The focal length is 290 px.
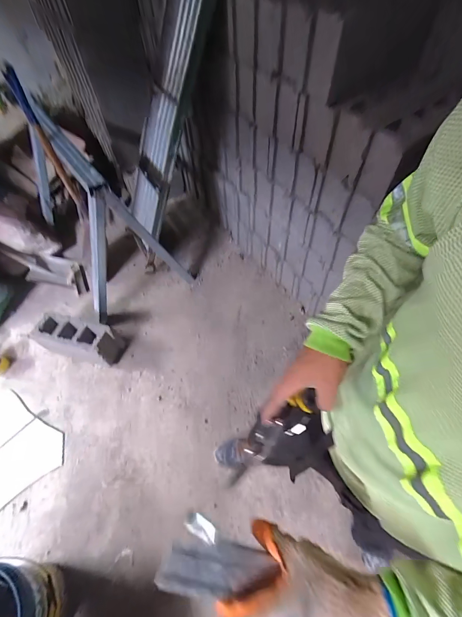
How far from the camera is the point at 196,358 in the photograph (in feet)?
4.830

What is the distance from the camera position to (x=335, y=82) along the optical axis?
85.4 centimetres

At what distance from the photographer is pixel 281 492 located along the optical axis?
114.5 centimetres

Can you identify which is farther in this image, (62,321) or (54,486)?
(62,321)

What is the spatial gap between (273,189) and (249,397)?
0.992 metres

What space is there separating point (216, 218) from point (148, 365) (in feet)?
3.436

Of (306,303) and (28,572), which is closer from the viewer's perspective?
(28,572)

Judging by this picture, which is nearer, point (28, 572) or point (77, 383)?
point (28, 572)

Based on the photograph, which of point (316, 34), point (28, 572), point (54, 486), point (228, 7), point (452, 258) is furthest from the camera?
point (54, 486)

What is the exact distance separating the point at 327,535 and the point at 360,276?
108.8 cm

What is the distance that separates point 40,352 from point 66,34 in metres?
1.810

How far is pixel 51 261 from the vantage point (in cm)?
180.1

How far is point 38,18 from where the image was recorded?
5.516 feet

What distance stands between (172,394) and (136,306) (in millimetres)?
570

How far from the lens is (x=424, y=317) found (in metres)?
0.250

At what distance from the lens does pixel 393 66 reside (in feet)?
2.967

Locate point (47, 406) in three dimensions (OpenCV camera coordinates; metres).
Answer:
(-0.849, 0.455, 1.335)

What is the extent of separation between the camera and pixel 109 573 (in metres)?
1.011

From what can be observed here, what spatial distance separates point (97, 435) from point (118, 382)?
241mm

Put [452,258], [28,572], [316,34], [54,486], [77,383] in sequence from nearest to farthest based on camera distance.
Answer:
[452,258]
[316,34]
[28,572]
[54,486]
[77,383]

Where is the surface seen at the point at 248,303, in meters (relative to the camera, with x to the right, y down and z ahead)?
(0.099, -0.031, 1.650)

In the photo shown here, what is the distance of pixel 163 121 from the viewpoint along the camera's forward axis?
137.0cm

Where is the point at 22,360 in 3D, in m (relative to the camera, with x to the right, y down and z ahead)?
(-1.081, 0.271, 1.501)
